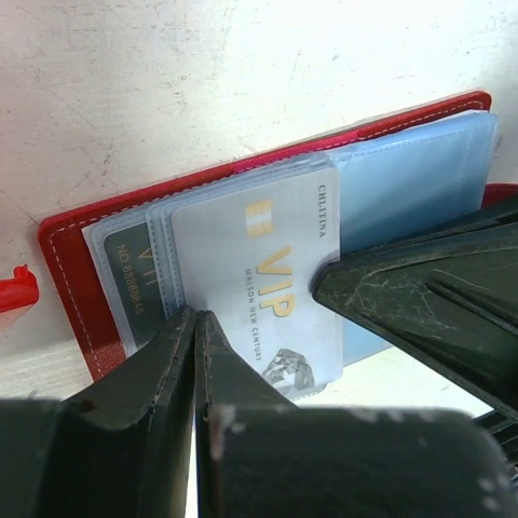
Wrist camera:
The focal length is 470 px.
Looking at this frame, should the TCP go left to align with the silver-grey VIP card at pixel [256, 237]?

No.

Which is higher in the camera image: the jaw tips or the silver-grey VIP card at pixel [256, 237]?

The silver-grey VIP card at pixel [256, 237].

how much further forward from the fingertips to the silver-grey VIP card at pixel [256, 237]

Around 1.8 cm.

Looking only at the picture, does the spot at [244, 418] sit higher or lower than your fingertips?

Lower.

